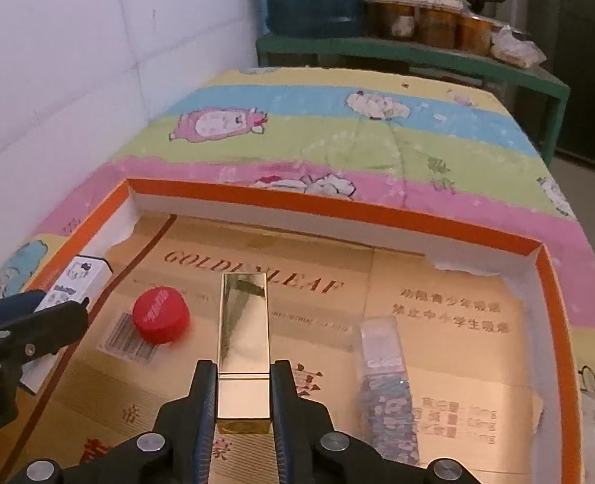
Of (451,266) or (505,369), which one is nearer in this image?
(505,369)

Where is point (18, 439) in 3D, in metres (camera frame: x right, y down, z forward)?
(-0.144, 0.102, 0.128)

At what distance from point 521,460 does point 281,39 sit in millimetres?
924

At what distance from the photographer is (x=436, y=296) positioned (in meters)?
0.205

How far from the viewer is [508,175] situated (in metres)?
0.327

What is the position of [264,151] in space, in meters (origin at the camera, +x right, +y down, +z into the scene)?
(-0.031, -0.088, 0.346)

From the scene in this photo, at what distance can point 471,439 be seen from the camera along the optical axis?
139 mm

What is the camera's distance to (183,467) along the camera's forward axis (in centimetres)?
6.6

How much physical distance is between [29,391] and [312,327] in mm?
144

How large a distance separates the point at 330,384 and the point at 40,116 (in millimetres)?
340

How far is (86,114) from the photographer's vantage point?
13.18 inches

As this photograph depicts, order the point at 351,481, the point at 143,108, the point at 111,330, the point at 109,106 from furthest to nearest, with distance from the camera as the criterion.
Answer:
the point at 143,108, the point at 109,106, the point at 111,330, the point at 351,481

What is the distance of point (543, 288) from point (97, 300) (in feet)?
0.890

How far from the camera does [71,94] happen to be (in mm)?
308

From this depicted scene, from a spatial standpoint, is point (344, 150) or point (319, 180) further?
point (344, 150)

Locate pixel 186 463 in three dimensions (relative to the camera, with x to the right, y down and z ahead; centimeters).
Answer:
(-2.3, 4.9, 6.7)

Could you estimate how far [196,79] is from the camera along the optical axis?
564 millimetres

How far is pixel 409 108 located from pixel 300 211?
0.302 meters

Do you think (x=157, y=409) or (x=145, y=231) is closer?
(x=157, y=409)

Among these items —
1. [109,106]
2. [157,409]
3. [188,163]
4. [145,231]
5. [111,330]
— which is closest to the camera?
[157,409]

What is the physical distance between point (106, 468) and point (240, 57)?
82.9 cm

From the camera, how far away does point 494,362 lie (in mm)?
169

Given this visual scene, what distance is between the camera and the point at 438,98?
0.491 meters
